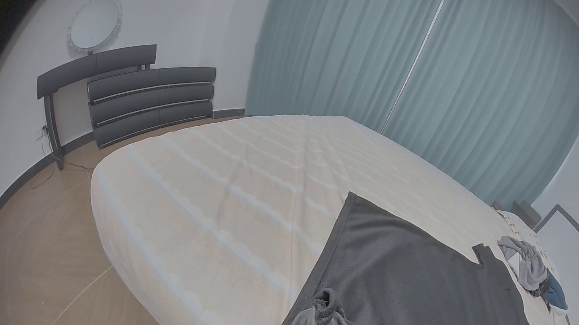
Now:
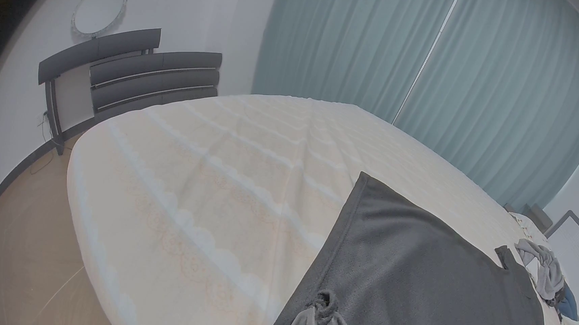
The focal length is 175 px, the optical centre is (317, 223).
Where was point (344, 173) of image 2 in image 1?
[335, 193]
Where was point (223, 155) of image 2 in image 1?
[242, 184]
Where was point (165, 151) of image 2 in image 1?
[193, 181]
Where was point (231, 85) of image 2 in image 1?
[225, 99]
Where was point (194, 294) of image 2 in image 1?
[242, 286]
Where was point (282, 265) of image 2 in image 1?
[296, 265]
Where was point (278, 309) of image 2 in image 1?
[296, 292]
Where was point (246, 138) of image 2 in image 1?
[255, 166]
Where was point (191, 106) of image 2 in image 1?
[202, 133]
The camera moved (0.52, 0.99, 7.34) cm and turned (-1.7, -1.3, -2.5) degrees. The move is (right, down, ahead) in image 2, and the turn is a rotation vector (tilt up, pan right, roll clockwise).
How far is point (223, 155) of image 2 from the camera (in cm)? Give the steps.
Same point in image 1: (242, 184)
Lens distortion: too large to triangulate
Depth by eye ≈ 20.4 cm
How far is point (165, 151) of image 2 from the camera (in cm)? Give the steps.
Same point in image 1: (193, 181)
Lens distortion: too large to triangulate
Depth by eye ≈ 17.1 cm
